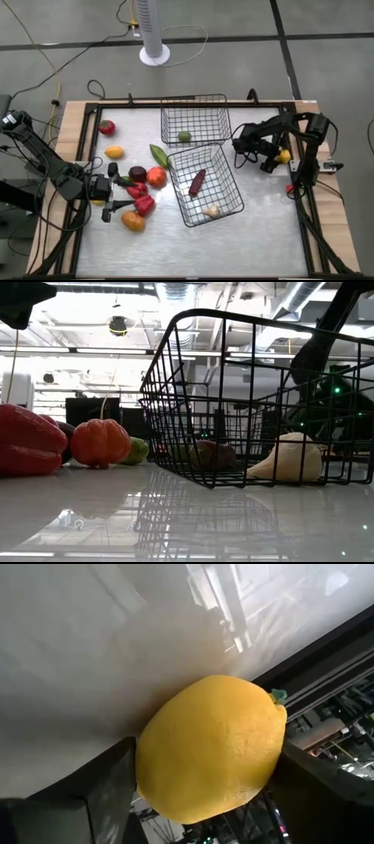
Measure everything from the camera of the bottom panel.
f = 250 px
**Question:** Checking: how far is the lemon @ (213, 747) from my camera right now? Roughly is fine.
**Answer:** 85 millimetres

**Question:** Estimate the distance between the camera and the point at (330, 606). Roughly is fine.
**Answer:** 105 millimetres

**Question:** Depth reading at the point at (11, 795)? Roughly is fine.
**Answer:** 111 millimetres

**Question:** Which of the point at (21, 720) and the point at (130, 702) is at the front, depth-wise?
**Answer:** The point at (21, 720)

**Question:** Order the point at (185, 786) and the point at (21, 662) by distance to the camera: which is closest?
**Answer:** The point at (21, 662)

**Question:** Compute the depth of the point at (234, 802) in camera coordinates. Roughly is fine.
**Answer:** 91 millimetres

**Question:** Taking depth into account, what's the distance between the point at (21, 720) and the lemon @ (213, 747)? Roughly is fine.
**Answer:** 59 millimetres

